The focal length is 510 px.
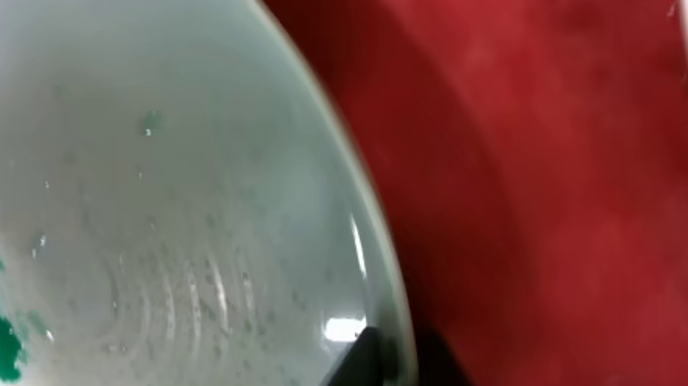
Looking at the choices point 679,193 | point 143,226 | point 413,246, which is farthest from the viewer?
point 143,226

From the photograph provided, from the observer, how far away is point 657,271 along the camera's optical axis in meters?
0.078

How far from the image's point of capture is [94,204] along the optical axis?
0.394ft

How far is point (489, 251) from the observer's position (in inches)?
3.47

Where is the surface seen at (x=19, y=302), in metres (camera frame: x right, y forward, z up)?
(-0.082, 0.139, -0.028)

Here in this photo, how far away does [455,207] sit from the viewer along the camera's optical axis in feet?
0.291

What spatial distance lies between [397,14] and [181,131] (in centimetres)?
4.9

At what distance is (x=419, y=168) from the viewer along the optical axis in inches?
3.53

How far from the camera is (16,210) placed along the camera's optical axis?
0.131 m

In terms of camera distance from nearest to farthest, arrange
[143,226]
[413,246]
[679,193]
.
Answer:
[679,193] < [413,246] < [143,226]

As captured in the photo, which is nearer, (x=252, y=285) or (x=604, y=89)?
(x=604, y=89)

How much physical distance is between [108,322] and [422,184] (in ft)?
0.278

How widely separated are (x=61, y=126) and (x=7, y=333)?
64mm

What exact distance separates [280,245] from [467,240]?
1.44 inches

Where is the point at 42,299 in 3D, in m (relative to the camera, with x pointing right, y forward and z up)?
(-0.074, 0.135, -0.026)

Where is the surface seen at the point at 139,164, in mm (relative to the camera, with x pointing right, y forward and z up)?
(-43, 111, 6)

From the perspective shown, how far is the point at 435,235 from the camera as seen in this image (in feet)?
0.301

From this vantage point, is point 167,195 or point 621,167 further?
point 167,195

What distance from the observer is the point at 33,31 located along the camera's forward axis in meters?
0.115

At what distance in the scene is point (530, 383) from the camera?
9.2 centimetres

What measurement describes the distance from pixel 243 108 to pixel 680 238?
0.260 feet
